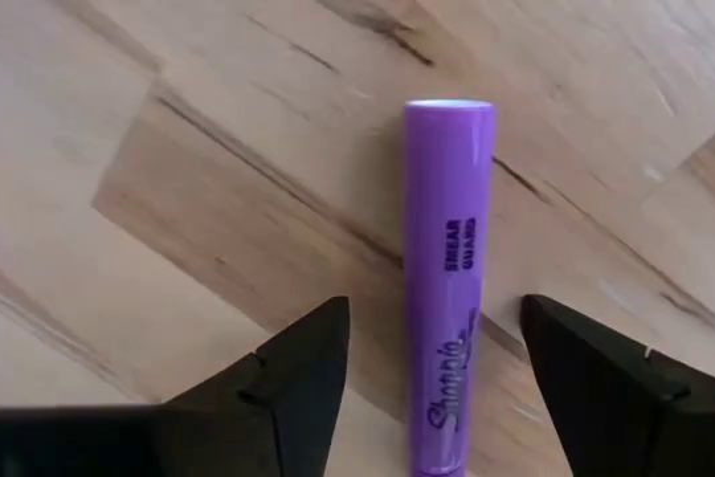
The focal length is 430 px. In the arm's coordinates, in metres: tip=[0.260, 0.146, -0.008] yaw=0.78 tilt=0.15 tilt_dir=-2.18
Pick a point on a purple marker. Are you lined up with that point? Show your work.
Purple marker: at (449, 285)
Spot straight below the gripper: (444, 311)
Offset right in the image: about 0.001 m
Offset up in the image: about 0.014 m
Image right, in the arm's axes = (cos(yaw), sin(yaw)) = (cos(0.78), sin(0.78)) = (0.711, 0.703)
Image up, in the arm's axes = (-sin(yaw), cos(yaw)) = (-0.703, 0.711)
Move = offset right * image right + offset up * image up = 0.001 * (0.711, 0.703) + 0.014 * (-0.703, 0.711) = (-0.009, 0.011) m
Goal = tip + move = (0.260, 0.146) + (-0.009, 0.011) = (0.251, 0.157) m
Distance to move = sqrt((-0.009)^2 + 0.011^2) = 0.014 m
Lined up (within 0.02 m)? 0.014 < 0.02, so yes
